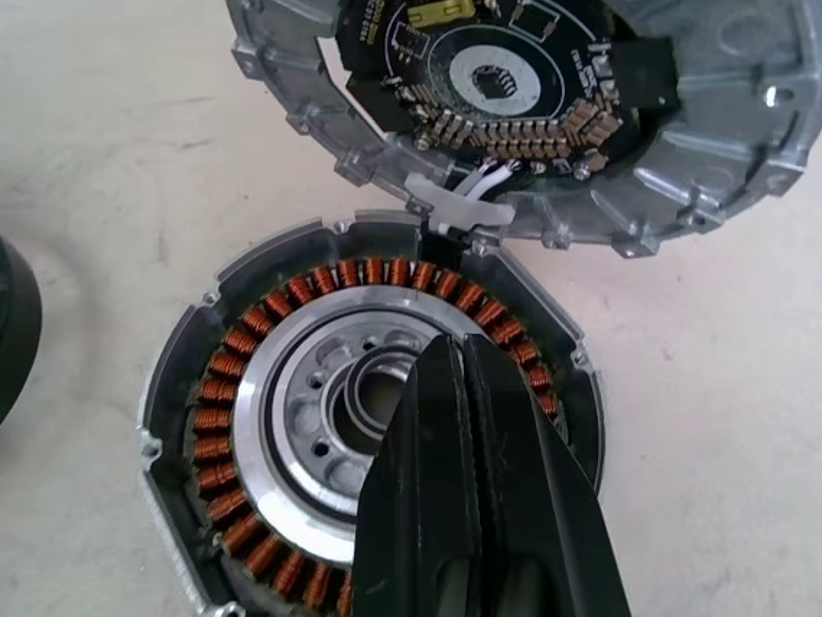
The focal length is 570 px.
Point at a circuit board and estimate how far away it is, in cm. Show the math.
Position in the image: (478, 54)
Edges: (341, 20), (672, 108)
Apparent size = √((672 - 341)² + (108 - 20)²) = 342 px
True size ≈ 5.2 cm
Depth = focal length · true size / apparent size = 570 · 5.2 / 342 = 8.7 cm
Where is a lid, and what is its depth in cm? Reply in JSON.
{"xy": [616, 96], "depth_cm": 8.4}
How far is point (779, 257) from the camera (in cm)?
16.7
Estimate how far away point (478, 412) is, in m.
0.07
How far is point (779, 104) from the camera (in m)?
0.07
